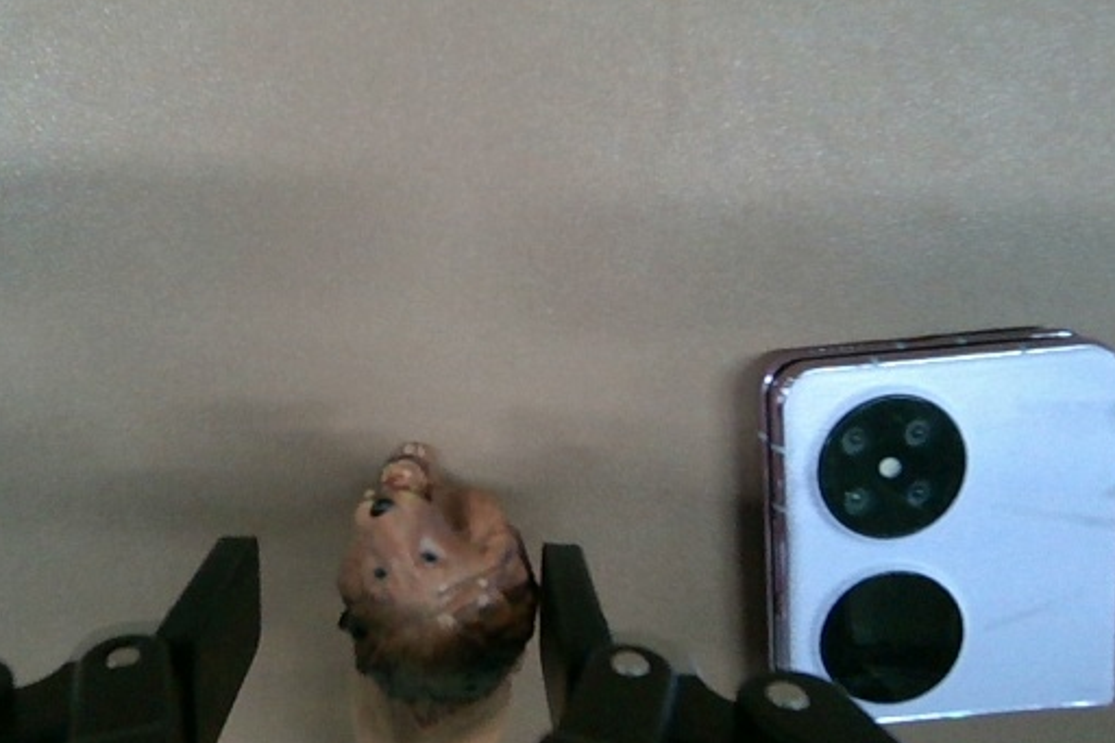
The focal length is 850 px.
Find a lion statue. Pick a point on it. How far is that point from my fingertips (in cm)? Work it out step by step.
Where the fingertips would meet: at (398, 618), depth ≈ 16.4 cm
Lion statue: at (434, 608), depth ≈ 12.7 cm
Ahead = object depth - fingertip depth = 12.7 - 16.4 = -3.7 cm
Right of the fingertips ≈ 0.8 cm
Down from the fingertips ≈ -1.6 cm
Distance = sqrt(ahead^2 + right^2 + down^2) = sqrt((-3.7)^2 + 0.8^2 + (-1.6)^2) = 4.1 cm
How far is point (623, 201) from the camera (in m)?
0.183
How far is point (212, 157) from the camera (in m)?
0.182
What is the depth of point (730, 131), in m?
0.180
